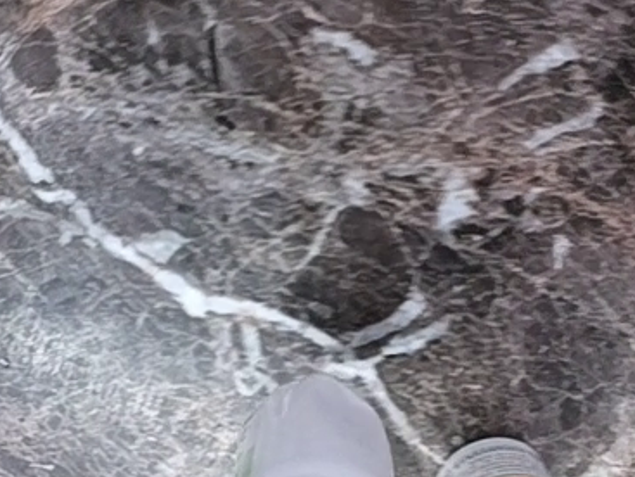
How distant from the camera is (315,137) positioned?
14.1 cm

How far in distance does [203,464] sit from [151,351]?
0.121ft

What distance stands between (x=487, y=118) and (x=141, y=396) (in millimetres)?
118

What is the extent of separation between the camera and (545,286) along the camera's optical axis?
0.146 metres

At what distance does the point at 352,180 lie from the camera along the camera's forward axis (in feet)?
0.469

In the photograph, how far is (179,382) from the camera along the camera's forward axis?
0.155 m

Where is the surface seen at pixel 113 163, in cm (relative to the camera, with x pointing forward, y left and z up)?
(14.4, 5.2, 1.9)

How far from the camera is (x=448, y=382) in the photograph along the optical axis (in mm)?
152

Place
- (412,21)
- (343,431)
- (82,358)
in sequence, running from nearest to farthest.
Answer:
(343,431), (412,21), (82,358)

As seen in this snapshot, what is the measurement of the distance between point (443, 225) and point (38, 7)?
4.72 inches

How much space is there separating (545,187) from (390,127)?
42 millimetres

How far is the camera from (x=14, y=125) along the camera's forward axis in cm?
14.3

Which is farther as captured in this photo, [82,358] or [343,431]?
[82,358]

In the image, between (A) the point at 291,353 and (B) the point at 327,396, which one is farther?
(A) the point at 291,353

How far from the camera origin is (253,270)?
0.486 feet

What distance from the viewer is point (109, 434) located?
0.523ft

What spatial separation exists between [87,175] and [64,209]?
0.46 inches

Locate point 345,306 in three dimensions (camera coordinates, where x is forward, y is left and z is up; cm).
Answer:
(14.9, -0.7, -1.7)

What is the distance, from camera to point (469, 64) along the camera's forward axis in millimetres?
136

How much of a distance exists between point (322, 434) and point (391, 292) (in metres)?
0.053

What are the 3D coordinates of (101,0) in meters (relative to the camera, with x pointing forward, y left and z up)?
(0.136, 0.055, 0.060)

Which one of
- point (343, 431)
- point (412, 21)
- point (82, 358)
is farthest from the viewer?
point (82, 358)

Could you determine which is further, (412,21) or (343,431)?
(412,21)
